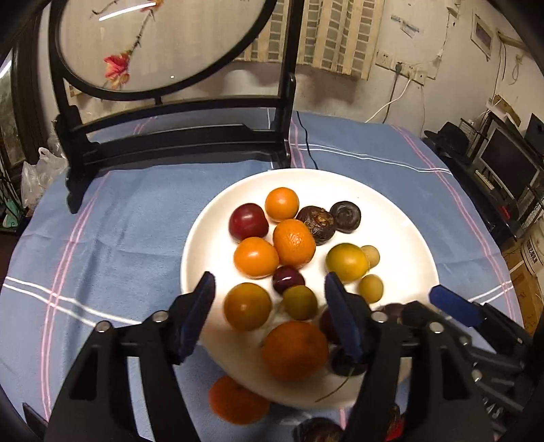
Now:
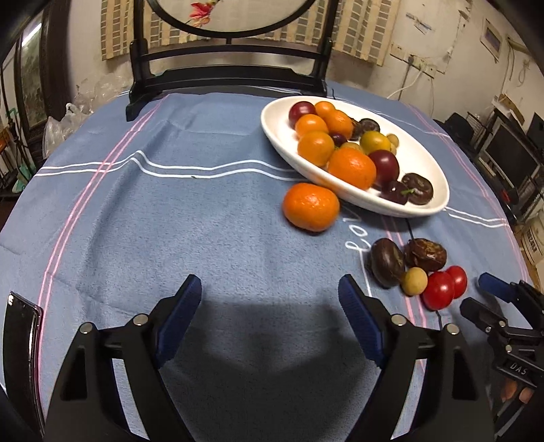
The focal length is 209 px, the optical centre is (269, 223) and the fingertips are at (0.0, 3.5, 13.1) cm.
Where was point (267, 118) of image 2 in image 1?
[197, 242]
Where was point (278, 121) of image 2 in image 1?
[214, 239]
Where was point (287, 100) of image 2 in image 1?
[228, 198]
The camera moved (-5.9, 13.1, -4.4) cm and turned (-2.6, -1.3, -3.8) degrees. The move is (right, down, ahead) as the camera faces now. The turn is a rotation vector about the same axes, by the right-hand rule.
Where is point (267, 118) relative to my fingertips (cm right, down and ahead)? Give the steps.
In image 1: (197, 242)
Lens distortion: too large to triangulate
Depth ≈ 21.8 cm
Right of the camera ≈ -0.2 cm
Down from the camera ≈ -12.1 cm
Offset = (right, down, depth) - fingertips = (-0.2, -12.1, 21.8) - (0.0, 3.5, 13.1) = (-0.2, -15.6, 8.7) cm
Between the fingers? no
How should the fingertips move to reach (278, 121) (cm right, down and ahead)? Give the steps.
In image 1: (214, 239)
Lens distortion: too large to triangulate
Depth ≈ 24.1 cm
Right of the camera ≈ 1.1 cm
Down from the camera ≈ -12.9 cm
Offset = (right, down, depth) - fingertips = (1.1, -12.9, 24.1) - (0.0, 3.5, 13.1) = (1.1, -16.4, 11.0) cm
Between the fingers? no
